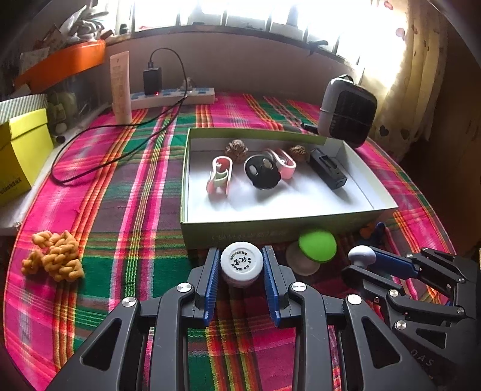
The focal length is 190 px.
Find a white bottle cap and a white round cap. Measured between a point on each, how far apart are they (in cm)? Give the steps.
White bottle cap: at (241, 260), depth ≈ 11.0 cm
White round cap: at (301, 265), depth ≈ 14.2 cm
Offset in the image plane ≈ 5.2 cm
Depth offset = 14.2 − 11.0 = 3.2 cm
Straight-line distance = √(offset in the image plane² + depth offset²) = √(5.2² + 3.2²) = 6.1 cm
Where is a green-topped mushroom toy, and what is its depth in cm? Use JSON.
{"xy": [316, 247], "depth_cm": 12.6}
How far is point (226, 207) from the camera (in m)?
0.177
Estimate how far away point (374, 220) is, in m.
0.168
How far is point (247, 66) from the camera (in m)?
0.456
